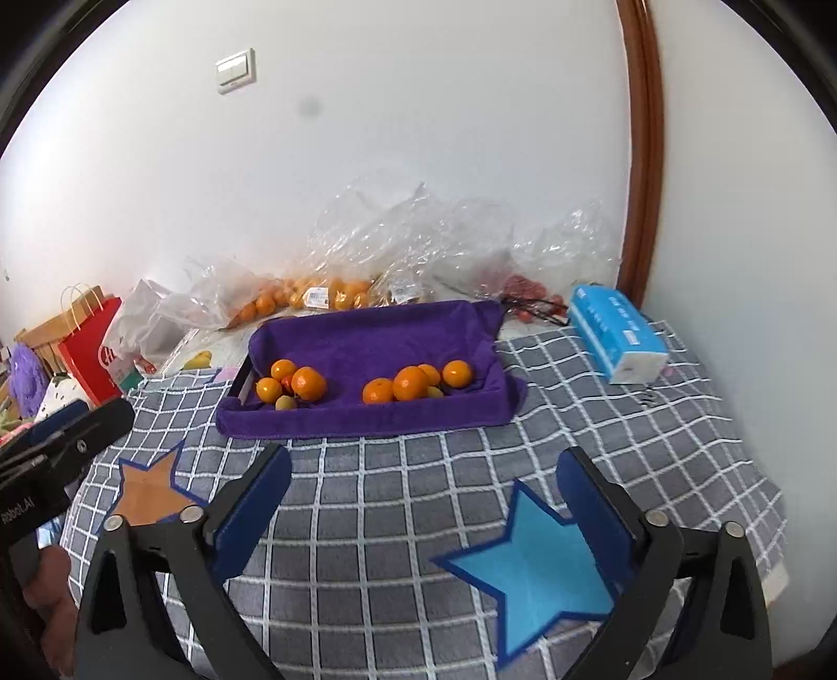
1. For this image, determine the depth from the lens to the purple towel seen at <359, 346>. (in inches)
~18.2 inches
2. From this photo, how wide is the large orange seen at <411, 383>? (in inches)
~1.5 inches
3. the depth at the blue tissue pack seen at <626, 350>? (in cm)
~32.7 centimeters
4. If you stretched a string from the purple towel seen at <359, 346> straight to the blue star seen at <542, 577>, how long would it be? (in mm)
~376 millimeters
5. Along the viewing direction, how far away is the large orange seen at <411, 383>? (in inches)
~13.2 inches
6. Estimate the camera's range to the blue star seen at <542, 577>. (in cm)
~20.0 centimeters
